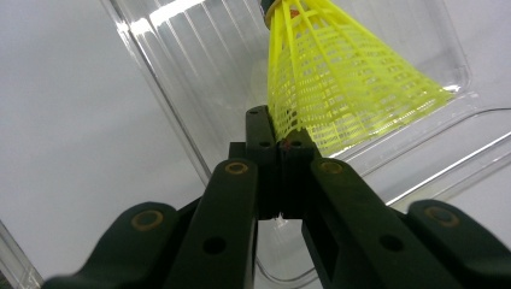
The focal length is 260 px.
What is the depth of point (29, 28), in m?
0.129
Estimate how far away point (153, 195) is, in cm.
14.5
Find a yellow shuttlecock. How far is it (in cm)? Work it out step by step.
Location: (348, 92)
Edges: (300, 129), (373, 35)
Span in pixels = √((373 − 300)² + (129 − 35)²) = 119 px
Physical span ≈ 4.3 cm
Distance = focal length × physical span ÷ span in pixels = 260 × 4.3 ÷ 119 = 9.4 cm
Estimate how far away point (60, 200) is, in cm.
13.9
